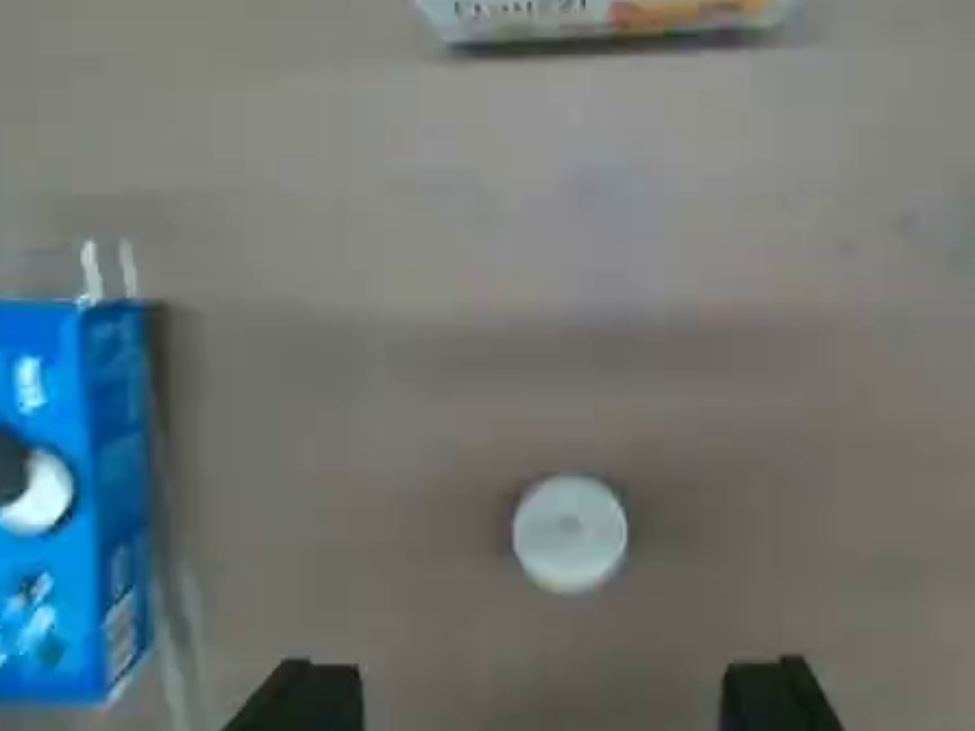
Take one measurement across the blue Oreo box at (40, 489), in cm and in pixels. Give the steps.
True span ~ 17.8 cm
Edges: (34, 301), (48, 703)
Apparent span = sqrt((48 - 34)**2 + (703 - 301)**2) = 402 px
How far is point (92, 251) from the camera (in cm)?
41.1
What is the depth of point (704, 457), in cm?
44.2
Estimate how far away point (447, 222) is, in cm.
41.3
